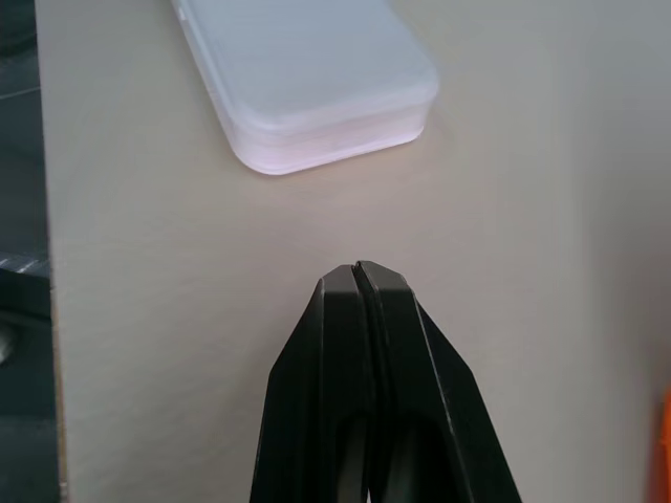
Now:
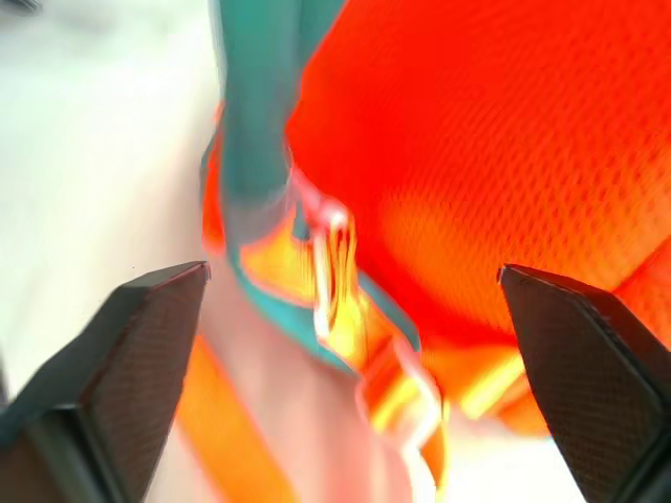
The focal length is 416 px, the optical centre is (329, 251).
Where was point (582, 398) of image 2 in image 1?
on the gripper
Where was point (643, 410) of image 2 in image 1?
on the gripper
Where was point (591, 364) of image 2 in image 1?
on the gripper
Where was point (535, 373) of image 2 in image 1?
on the gripper
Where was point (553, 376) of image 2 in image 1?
on the gripper
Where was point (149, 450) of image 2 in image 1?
on the gripper
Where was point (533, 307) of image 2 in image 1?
on the gripper
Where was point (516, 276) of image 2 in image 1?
on the gripper
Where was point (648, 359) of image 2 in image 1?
on the gripper
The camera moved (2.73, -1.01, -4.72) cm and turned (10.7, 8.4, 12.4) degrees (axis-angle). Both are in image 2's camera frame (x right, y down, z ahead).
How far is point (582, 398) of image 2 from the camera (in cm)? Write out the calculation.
Same point in image 1: it moves with the camera, so can't triangulate
Depth ≈ 7.0 cm
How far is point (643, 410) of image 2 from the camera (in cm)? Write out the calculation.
Same point in image 1: it moves with the camera, so can't triangulate
Depth ≈ 5.8 cm
